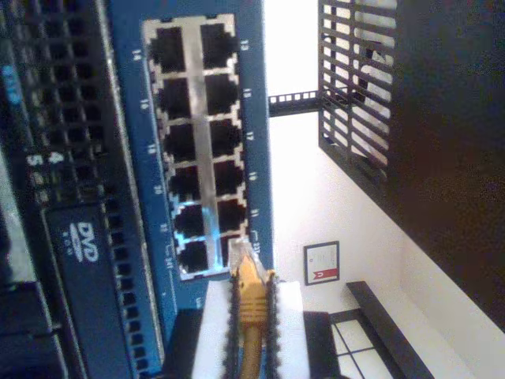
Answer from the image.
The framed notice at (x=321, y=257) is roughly 0.29 m across.
